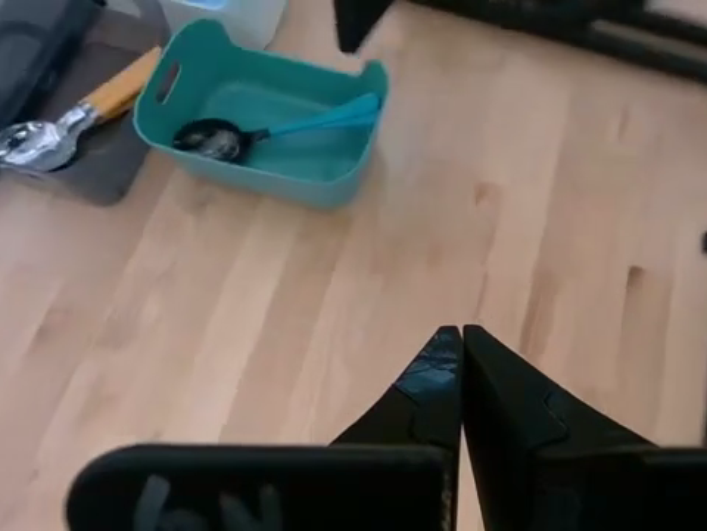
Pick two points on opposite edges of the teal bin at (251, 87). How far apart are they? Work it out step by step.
Physical span ≈ 21.3 cm
Edges: (148, 84), (374, 141)
Span in the image = sqrt((374 - 148)^2 + (141 - 84)^2) = 233 px
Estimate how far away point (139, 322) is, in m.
0.43
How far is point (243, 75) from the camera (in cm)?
50.2
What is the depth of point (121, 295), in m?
0.44
